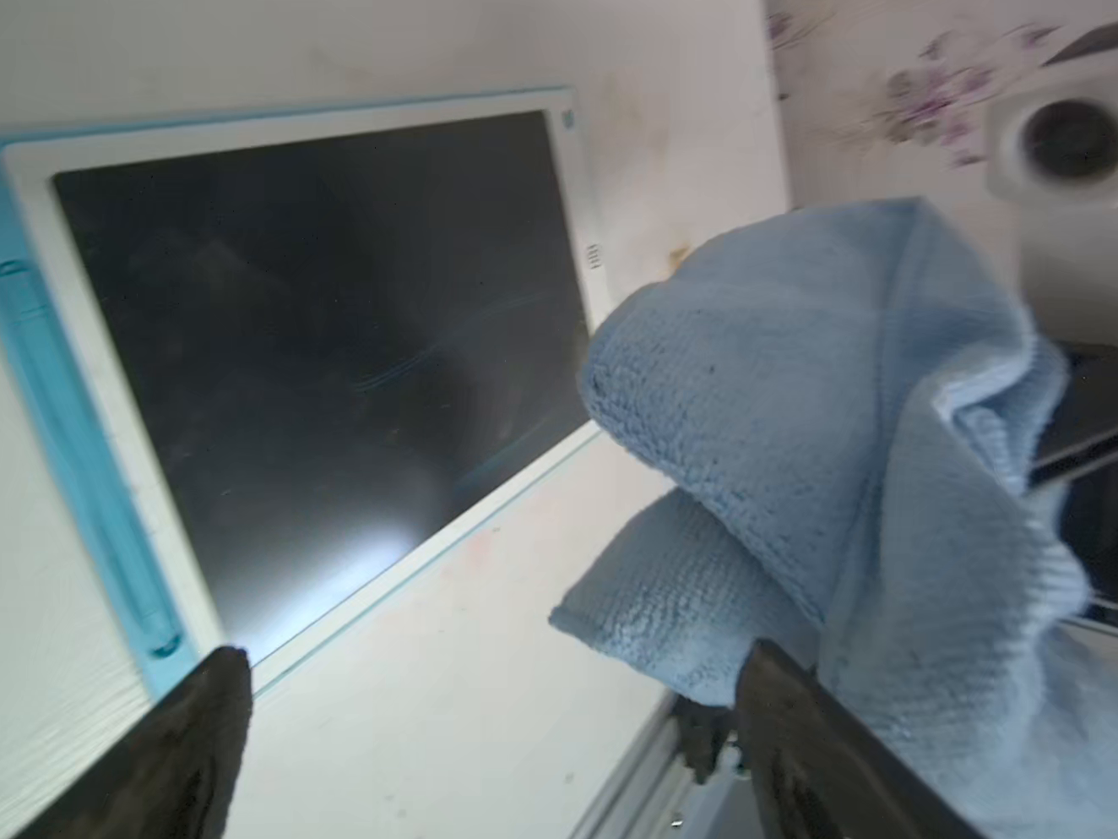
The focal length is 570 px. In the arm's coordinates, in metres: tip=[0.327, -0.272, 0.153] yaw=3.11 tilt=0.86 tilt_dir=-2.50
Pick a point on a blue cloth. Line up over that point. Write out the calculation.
Blue cloth: pixel (831, 379)
Where the gripper would land: (225, 512)
Offset right in the image ~ 0.097 m
Offset up in the image ~ 0.044 m
Image right, in the arm's axes = (cos(yaw), sin(yaw)) = (cos(3.11), sin(3.11)) = (-1.000, 0.032)
Image up, in the arm's axes = (-sin(yaw), cos(yaw)) = (-0.032, -1.000)
Move = offset right * image right + offset up * image up = 0.097 * (-1.000, 0.032) + 0.044 * (-0.032, -1.000) = (-0.098, -0.041) m
New position = tip + move = (0.327, -0.272) + (-0.098, -0.041) = (0.229, -0.313) m
Length of the move = sqrt((-0.098)**2 + (-0.041)**2) = 0.106 m
Lined up already (within 0.02 m)? 0.106 >= 0.02, so no
